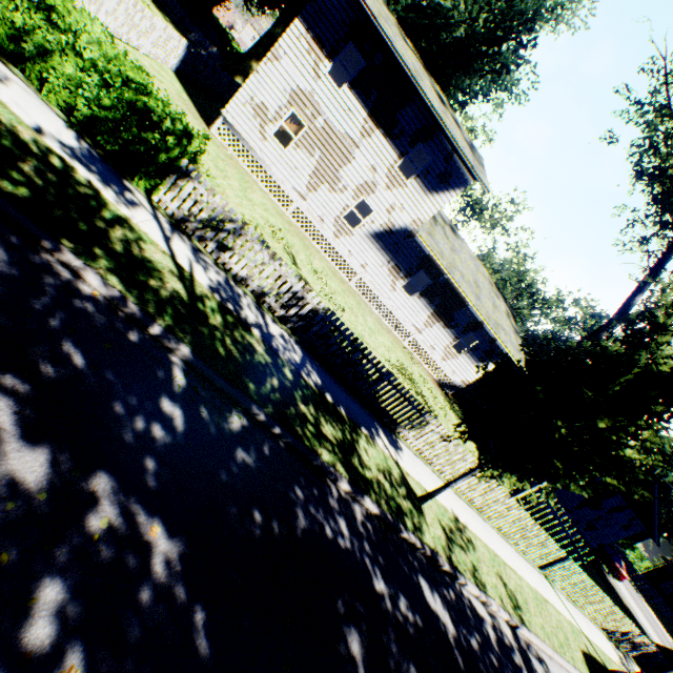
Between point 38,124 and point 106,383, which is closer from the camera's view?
point 106,383

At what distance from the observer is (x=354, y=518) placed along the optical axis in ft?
20.9

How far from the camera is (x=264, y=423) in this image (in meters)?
5.97

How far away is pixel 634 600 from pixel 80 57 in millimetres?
50478

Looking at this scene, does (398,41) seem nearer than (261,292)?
No

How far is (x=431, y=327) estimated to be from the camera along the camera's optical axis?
20.1 metres

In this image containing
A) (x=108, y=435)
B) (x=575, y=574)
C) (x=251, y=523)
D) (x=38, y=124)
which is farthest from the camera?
(x=575, y=574)

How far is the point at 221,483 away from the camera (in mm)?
4578

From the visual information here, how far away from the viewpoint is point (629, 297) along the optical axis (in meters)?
21.8

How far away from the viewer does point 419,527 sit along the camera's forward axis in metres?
7.86

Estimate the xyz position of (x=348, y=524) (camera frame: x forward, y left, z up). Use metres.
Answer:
(6.14, -0.22, -3.42)

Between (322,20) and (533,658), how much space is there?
22748 mm

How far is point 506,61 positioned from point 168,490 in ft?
102

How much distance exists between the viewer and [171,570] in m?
3.47

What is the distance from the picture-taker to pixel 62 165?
5.92 meters

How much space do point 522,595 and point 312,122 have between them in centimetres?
1980

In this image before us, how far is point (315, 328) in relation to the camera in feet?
29.7

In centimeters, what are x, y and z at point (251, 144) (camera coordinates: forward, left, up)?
(1603, 403, 914)

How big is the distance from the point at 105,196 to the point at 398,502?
8.83 meters

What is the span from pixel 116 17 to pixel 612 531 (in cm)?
3998

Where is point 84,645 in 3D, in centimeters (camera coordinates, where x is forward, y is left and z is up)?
(267, 200, -245)

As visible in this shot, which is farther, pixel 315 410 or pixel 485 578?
pixel 485 578

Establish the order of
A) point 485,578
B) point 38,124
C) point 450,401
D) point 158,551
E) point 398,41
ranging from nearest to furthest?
point 158,551
point 38,124
point 485,578
point 398,41
point 450,401
